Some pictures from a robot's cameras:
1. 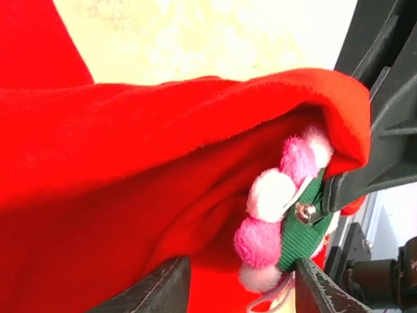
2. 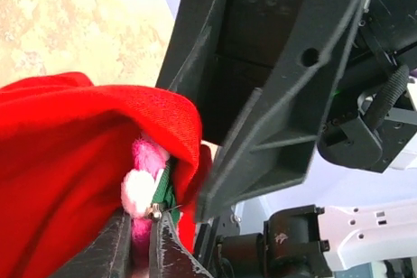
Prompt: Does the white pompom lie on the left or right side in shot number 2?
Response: Left.

